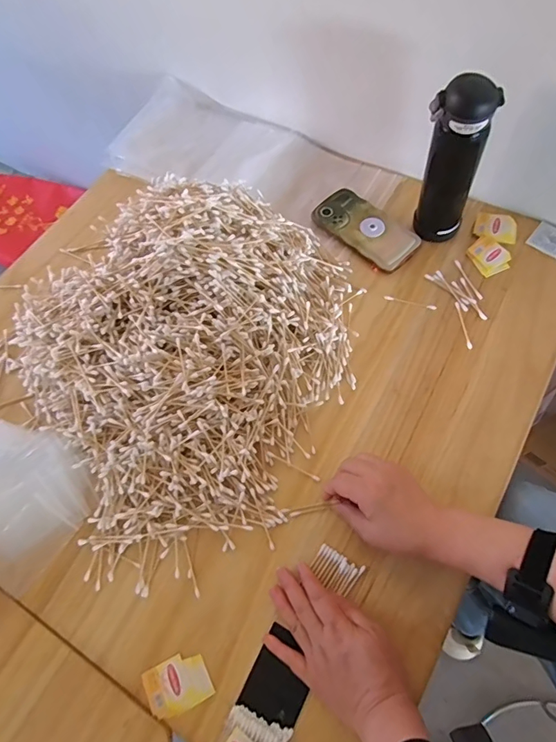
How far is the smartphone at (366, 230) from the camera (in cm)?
66.0
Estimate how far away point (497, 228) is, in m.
0.646
